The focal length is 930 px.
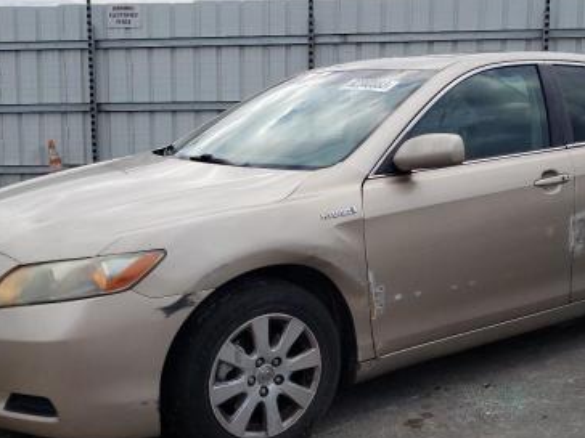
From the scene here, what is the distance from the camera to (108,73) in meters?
12.7

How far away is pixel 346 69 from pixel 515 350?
1.70 m

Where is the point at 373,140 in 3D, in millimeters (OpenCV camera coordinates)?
(337, -326, 3865)

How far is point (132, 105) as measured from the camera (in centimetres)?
1268

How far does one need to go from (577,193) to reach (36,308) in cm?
258

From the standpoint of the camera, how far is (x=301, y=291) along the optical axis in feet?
11.5

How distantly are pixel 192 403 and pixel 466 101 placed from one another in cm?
190

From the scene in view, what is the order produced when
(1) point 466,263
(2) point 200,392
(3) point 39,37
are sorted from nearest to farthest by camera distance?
(2) point 200,392 < (1) point 466,263 < (3) point 39,37

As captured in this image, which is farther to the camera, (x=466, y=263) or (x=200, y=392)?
(x=466, y=263)

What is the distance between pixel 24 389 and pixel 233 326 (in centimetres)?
73

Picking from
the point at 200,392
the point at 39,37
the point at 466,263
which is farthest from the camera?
the point at 39,37

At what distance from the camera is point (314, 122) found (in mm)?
4217

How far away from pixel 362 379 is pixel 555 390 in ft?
3.28

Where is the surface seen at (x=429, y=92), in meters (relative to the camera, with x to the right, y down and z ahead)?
(0.60, -0.56, 4.09)

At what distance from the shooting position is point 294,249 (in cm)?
346

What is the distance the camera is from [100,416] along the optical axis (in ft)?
10.4

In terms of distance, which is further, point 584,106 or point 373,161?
point 584,106

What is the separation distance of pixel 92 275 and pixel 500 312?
75.7 inches

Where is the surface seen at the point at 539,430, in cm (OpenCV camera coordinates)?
(100, 86, 369)

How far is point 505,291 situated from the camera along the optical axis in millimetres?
4149

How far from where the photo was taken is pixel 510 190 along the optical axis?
4.14 meters

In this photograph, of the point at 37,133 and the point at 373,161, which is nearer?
the point at 373,161

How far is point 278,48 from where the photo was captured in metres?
12.4
